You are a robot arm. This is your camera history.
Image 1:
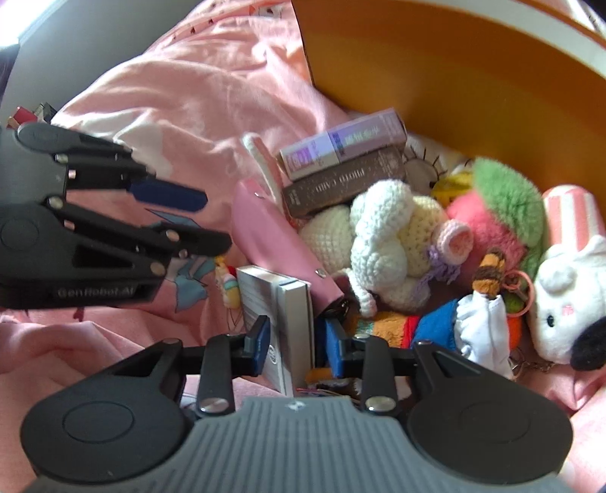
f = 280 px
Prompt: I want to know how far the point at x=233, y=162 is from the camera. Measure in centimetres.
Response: It's roughly 24.9 cm from the lens.

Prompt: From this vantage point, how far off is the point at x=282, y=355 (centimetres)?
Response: The point at x=282, y=355 sits about 16.6 cm away.

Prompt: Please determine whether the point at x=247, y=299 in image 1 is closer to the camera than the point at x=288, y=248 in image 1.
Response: no

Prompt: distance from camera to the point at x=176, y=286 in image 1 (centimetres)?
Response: Roughly 22.4 cm from the viewpoint.

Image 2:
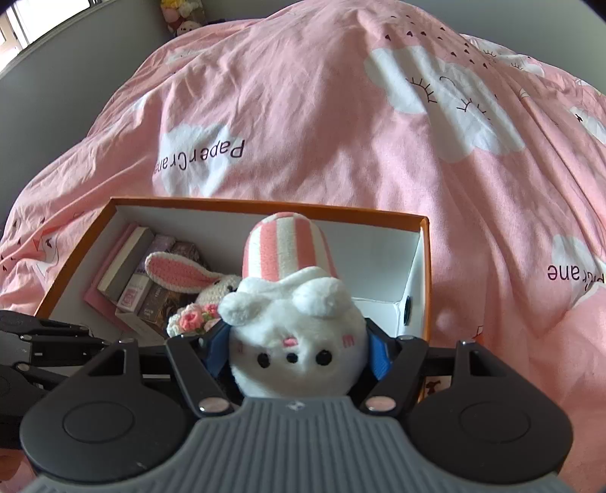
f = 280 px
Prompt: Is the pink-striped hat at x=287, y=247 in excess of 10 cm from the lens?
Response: yes

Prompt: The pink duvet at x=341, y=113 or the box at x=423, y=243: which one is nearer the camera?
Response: Closer: the box

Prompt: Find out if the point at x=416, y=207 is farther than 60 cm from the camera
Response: no

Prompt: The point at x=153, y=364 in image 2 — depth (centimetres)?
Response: Close to 7.6 cm.

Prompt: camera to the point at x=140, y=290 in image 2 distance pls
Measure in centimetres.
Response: Approximately 23.4 cm.

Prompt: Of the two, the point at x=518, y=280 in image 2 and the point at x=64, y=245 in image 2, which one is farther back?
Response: My answer is the point at x=64, y=245 in image 2.

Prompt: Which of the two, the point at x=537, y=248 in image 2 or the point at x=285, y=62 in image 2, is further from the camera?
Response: The point at x=285, y=62 in image 2, by depth.

